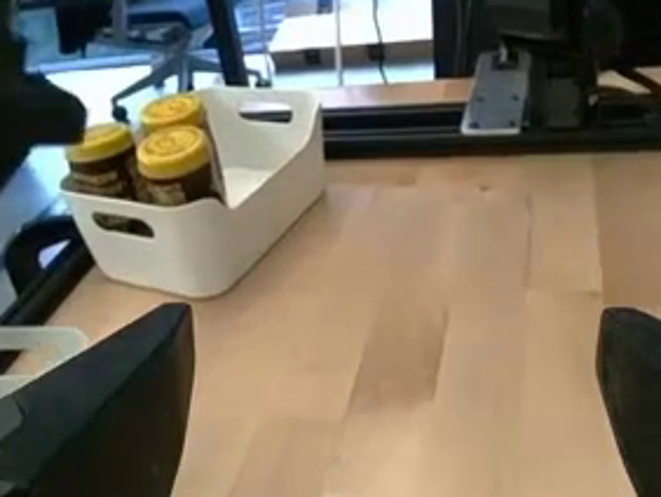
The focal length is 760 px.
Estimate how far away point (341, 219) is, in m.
0.60
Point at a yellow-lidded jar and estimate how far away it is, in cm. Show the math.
Location: (176, 169)
Edges: (169, 127), (183, 203)
Size in pixels = sqrt((183 - 169)^2 + (203 - 127)^2) = 77 px
Real size: about 5.4 cm
Distance from the camera = focal length * real size / size in pixels = 760 * 5.4 / 77 = 53.3 cm
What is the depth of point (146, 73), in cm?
332.6
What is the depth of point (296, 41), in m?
3.43
